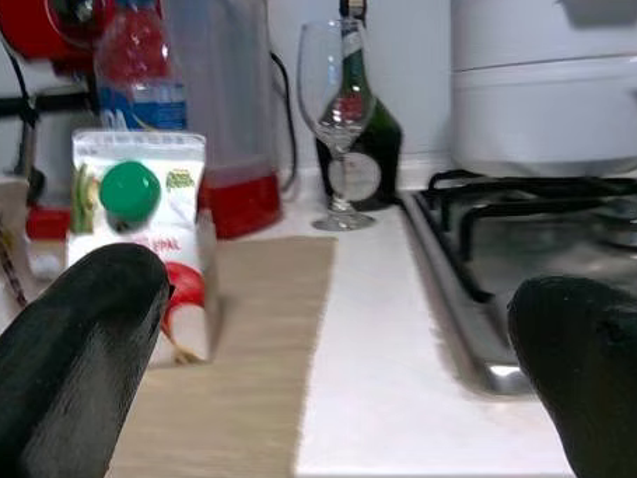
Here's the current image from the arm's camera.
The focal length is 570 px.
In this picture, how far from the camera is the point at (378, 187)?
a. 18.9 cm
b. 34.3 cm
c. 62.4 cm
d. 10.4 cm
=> c
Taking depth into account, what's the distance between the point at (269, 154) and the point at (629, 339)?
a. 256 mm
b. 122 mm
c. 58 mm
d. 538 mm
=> d
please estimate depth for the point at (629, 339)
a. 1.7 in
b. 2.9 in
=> b
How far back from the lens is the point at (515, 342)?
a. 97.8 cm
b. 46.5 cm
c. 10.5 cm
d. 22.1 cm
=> c
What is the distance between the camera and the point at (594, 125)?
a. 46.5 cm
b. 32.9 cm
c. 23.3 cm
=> a
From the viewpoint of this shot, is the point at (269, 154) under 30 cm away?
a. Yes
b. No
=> b
